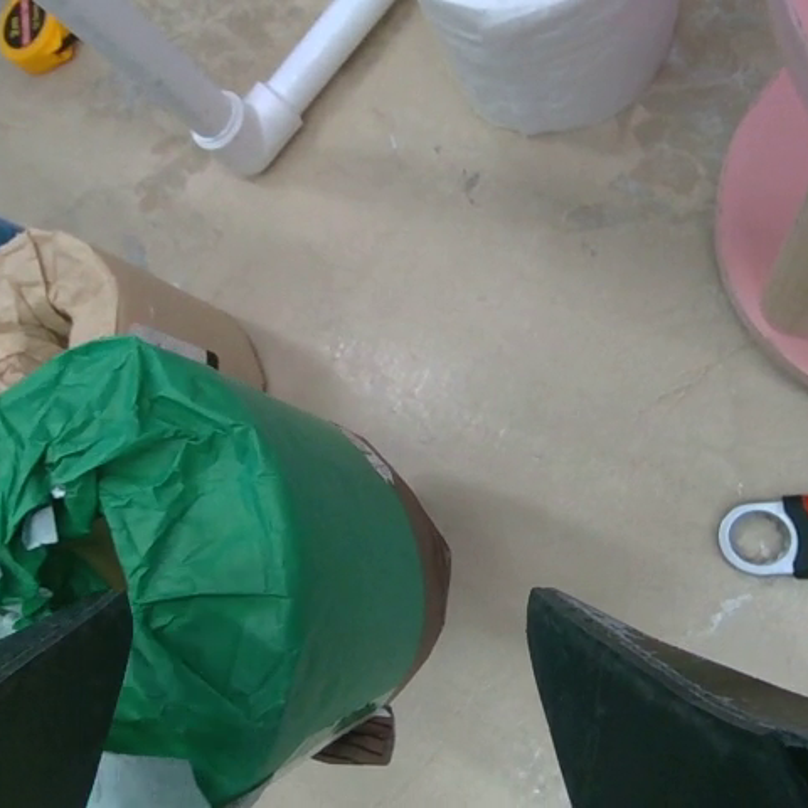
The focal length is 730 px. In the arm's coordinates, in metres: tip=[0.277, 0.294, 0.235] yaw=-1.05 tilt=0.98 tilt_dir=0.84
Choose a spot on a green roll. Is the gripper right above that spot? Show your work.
Green roll: at (244, 500)
Going straight down, the gripper lands at: (523, 564)
Error right in the image: about -0.020 m
Error up in the image: about 0.019 m
Image right, in the arm's axes = (cos(yaw), sin(yaw)) = (cos(-1.05), sin(-1.05)) = (0.498, -0.867)
Image up, in the arm's axes = (-sin(yaw), cos(yaw)) = (0.867, 0.498)
Move = error right * image right + error up * image up = -0.020 * (0.498, -0.867) + 0.019 * (0.867, 0.498) = (0.007, 0.027) m
Target = tip + move = (0.277, 0.294) + (0.007, 0.027) = (0.284, 0.321) m
Length of the move = sqrt(0.007^2 + 0.027^2) = 0.028 m
Lined up (within 0.02 m)? 0.028 >= 0.02, so no
